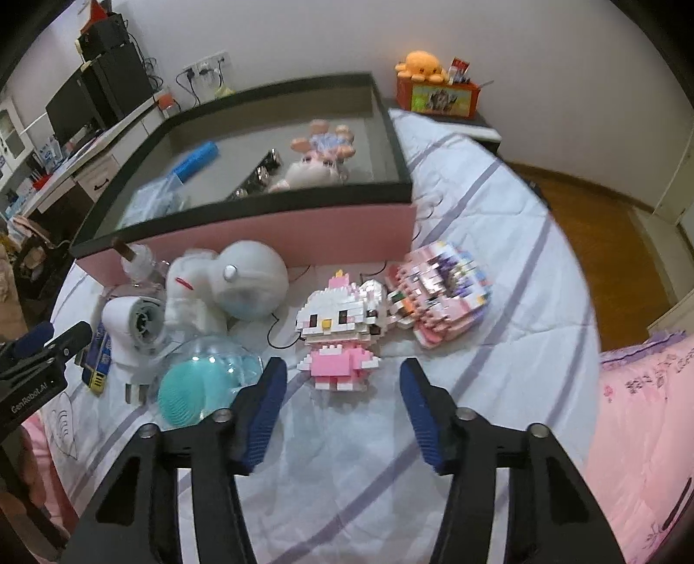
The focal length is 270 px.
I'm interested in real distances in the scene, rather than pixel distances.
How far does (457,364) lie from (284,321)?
0.097m

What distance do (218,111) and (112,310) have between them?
28.0 centimetres

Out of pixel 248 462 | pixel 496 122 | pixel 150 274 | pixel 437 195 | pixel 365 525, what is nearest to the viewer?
pixel 248 462

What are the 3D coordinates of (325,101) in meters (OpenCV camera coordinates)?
(-0.019, -0.230, 0.253)

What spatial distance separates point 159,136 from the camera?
0.241 meters

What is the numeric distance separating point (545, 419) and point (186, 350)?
19.4 cm

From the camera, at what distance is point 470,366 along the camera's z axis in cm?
12.4

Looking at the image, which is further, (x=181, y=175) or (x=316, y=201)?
(x=181, y=175)

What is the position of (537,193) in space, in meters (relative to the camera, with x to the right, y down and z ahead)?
(1.120, -0.595, 1.138)

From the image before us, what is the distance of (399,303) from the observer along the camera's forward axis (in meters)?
0.130

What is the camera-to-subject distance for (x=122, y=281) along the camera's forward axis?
0.578 feet

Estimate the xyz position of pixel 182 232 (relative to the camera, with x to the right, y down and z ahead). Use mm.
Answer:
(-92, -38, 132)

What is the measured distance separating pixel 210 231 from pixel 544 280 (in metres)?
0.211

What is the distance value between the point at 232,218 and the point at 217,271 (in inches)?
1.18

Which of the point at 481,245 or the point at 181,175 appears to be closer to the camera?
the point at 481,245

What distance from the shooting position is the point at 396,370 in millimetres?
128

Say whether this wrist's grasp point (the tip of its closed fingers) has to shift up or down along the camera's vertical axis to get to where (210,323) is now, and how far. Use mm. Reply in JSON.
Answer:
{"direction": "up", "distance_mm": 23}

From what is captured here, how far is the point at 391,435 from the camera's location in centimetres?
11.3

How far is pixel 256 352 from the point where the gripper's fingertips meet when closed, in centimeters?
5.0

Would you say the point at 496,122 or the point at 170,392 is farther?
the point at 496,122

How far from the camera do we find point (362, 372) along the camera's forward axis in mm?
116

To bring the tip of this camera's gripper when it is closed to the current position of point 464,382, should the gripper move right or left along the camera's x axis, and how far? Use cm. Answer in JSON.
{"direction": "right", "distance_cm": 6.1}

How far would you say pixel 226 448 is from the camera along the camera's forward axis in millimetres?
65

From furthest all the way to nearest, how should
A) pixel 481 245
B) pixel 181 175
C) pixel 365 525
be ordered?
pixel 181 175 → pixel 481 245 → pixel 365 525

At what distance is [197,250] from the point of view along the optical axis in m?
0.138

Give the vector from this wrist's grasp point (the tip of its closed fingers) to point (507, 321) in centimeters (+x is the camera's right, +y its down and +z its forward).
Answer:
(9.5, -2.3, 0.3)

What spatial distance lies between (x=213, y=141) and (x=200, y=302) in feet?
0.894
